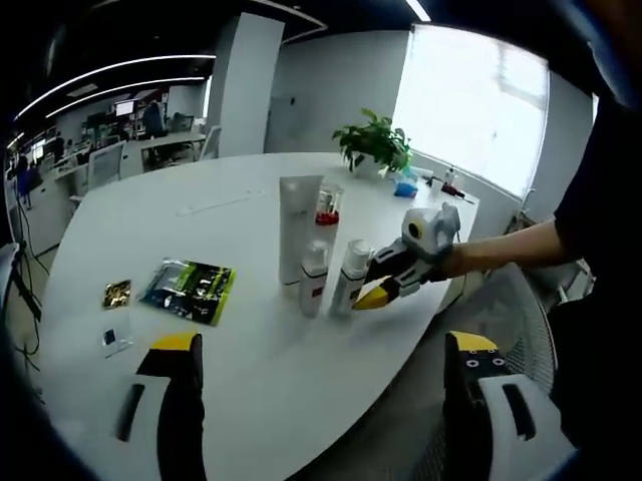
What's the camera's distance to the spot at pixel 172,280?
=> 283 mm
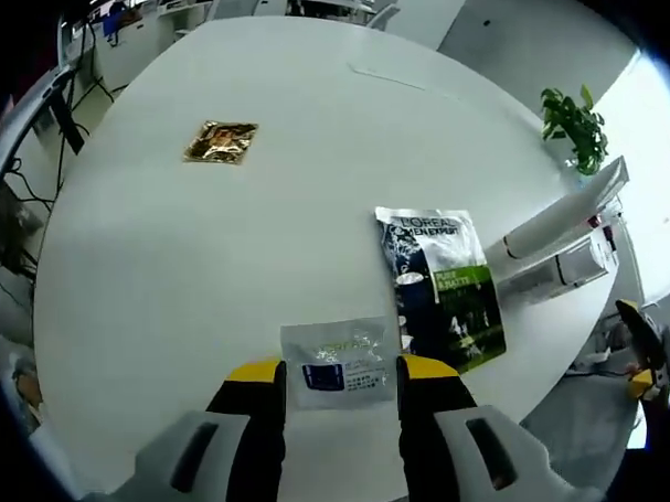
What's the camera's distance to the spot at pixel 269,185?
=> 189 mm
